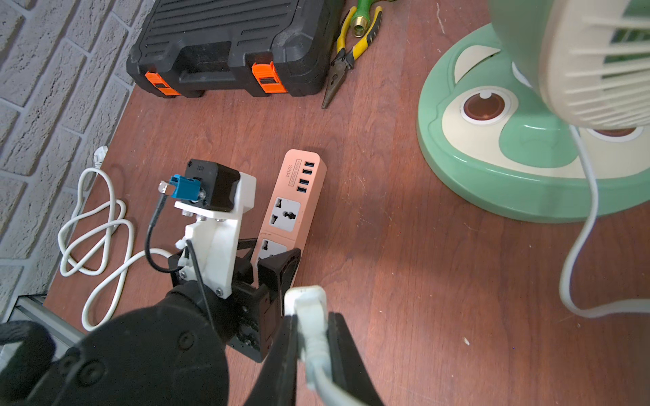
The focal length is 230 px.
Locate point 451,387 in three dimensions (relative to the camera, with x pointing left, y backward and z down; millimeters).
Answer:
(-125, -208, 160)

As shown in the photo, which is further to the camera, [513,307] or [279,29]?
[279,29]

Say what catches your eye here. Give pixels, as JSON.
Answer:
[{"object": "small white plug", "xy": [305, 298]}]

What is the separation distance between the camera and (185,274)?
195 mm

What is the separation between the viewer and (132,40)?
0.57 meters

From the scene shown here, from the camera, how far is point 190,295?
17.7 cm

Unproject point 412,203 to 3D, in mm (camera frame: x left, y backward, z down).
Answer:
(-113, -262, 4)

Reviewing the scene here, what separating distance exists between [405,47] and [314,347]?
369 millimetres

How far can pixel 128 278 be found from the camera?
0.38 m

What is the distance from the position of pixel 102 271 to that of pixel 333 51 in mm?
516

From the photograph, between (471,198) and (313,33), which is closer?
(471,198)

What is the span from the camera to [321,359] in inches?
2.93

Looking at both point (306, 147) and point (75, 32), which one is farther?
point (75, 32)

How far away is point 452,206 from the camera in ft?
0.81

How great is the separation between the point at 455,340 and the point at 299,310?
0.683ft

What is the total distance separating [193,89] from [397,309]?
0.44m

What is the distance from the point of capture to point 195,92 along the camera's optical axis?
41.9cm

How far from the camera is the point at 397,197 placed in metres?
0.27
